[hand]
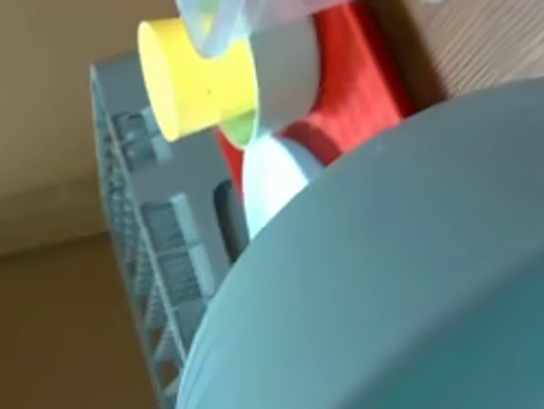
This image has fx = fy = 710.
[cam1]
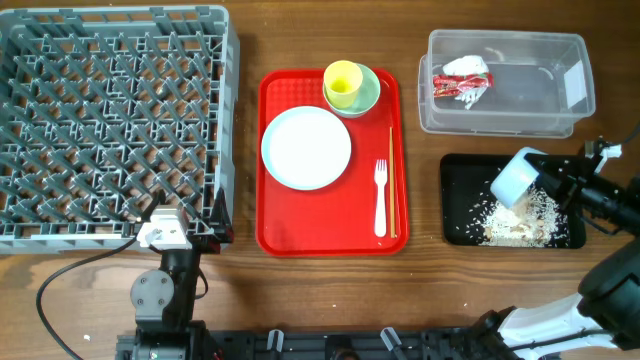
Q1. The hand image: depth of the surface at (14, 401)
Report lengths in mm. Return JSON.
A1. {"estimate_mm": 1142}

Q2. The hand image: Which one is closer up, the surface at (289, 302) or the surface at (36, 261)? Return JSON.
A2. {"estimate": "surface at (289, 302)"}

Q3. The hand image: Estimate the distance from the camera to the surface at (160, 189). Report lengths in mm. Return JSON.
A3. {"estimate_mm": 659}

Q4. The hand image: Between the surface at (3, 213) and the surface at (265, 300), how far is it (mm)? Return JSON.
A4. {"estimate_mm": 1150}

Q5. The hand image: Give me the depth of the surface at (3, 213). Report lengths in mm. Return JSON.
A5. {"estimate_mm": 1142}

